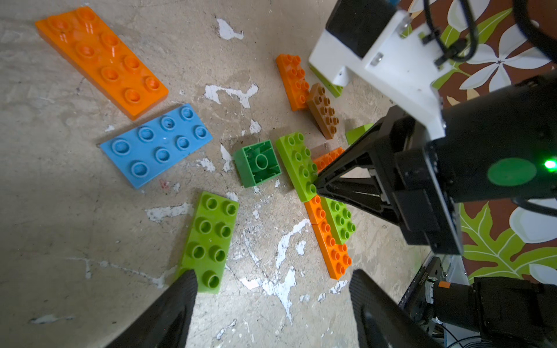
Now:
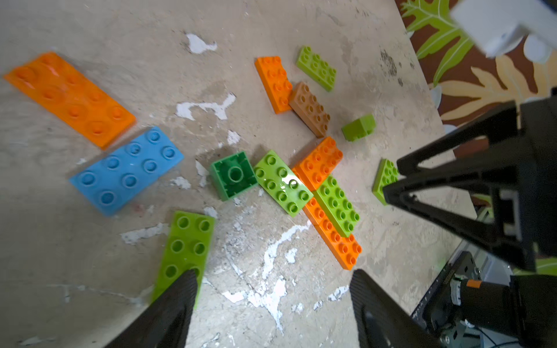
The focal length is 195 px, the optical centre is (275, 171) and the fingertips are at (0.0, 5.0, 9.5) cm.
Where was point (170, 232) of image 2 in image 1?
[196, 213]
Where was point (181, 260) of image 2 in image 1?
[207, 242]
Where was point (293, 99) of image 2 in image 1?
[310, 99]
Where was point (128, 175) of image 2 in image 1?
[161, 149]
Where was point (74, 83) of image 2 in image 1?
[110, 44]
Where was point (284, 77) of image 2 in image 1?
[302, 76]
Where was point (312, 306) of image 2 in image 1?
[317, 297]
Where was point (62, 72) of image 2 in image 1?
[97, 30]
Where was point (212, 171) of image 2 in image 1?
[239, 157]
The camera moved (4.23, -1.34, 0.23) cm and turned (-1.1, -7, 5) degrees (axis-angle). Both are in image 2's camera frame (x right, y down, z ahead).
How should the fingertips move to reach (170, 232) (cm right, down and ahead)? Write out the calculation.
Same point in image 1: (196, 213)
Lens distortion: small
Without the rotation = (196, 213) rotated by (1.1, 7, -5) degrees = (226, 213)
Shift in x = 226 - 170 = 56 px
Pixels from centre = 226 - 275 = -49 px
Depth = (focal length * move right - pixels from centre * move ahead) / shift = (195 * 4.23 - (-49) * 0.23) / 56 = (824.85 - (-11.27)) / 56 = 836.12 / 56 = 14.9 cm
Right of the camera ≈ -8.0 cm
Down from the camera ≈ 4.4 cm
From the fingertips = (right, down, depth) - fingertips = (-8.0, 4.4, 14.9) - (0.0, 5.0, 9.5) = (-8.0, -0.6, 5.4) cm
Between the fingers? no
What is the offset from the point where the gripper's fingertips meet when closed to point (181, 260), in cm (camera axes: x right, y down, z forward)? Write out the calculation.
Same point in image 1: (207, 242)
Lens distortion: small
Without the rotation = (207, 242) rotated by (1.1, 7, -5) degrees = (239, 240)
Shift in x = 239 - 181 = 58 px
Pixels from centre = 239 - 275 = -36 px
Depth = (focal length * move right - pixels from centre * move ahead) / shift = (195 * 4.23 - (-36) * 0.23) / 58 = (824.85 - (-8.28)) / 58 = 833.13 / 58 = 14.4 cm
Right of the camera ≈ -7.0 cm
Down from the camera ≈ 6.2 cm
From the fingertips = (right, down, depth) - fingertips = (-7.0, 6.2, 14.4) - (0.0, 5.0, 9.5) = (-7.0, 1.2, 4.9) cm
Between the fingers? no
